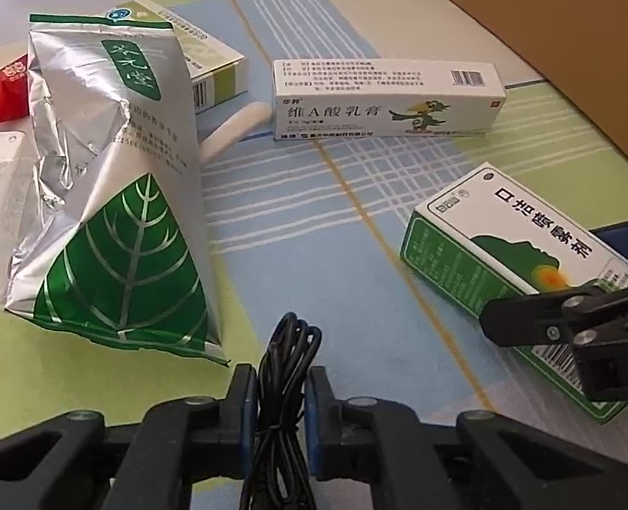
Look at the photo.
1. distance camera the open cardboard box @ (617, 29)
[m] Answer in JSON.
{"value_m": 0.268}
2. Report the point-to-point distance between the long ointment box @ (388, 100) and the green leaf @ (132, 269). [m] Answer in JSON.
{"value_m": 0.156}
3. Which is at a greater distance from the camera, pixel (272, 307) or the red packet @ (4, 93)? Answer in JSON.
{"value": "red packet @ (4, 93)"}
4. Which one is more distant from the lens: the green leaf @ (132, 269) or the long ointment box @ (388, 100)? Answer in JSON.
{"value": "long ointment box"}
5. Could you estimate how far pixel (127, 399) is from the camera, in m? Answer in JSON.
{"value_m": 0.182}
